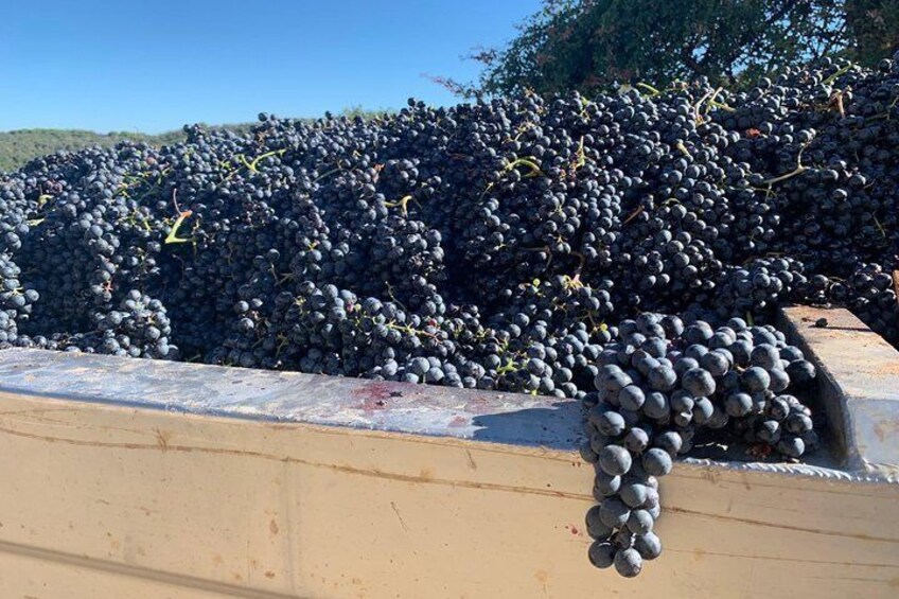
- Would you mind estimating how wide the grape bunch at [681, 415] is? Use metres. Just the number.
= 0.103
- Find the distance between the grape bunch at [681, 415] and the camera. Use metres. Just the number.
= 0.404
